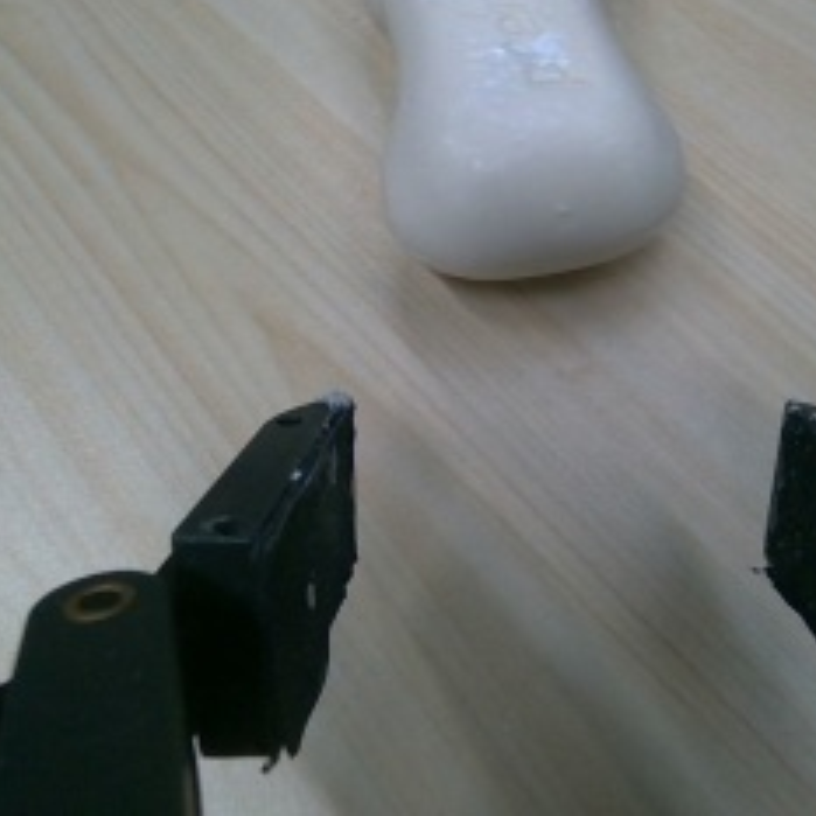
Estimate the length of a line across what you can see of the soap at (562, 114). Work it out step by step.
Actual size ≈ 4.4 cm
Endpoints: (389, 133), (657, 104)
Apparent size = √((657 − 389)² + (133 − 104)²) = 270 px
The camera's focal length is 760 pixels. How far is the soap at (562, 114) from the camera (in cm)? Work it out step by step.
Distance from the camera = focal length × actual size / apparent size = 760 × 4.4 / 270 = 12.4 cm
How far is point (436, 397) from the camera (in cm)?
13.2
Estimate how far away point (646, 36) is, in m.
0.162
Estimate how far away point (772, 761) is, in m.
0.110
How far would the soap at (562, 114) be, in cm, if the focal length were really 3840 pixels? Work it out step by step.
Distance from the camera = focal length × actual size / apparent size = 3840 × 4.4 / 270 = 62.6 cm
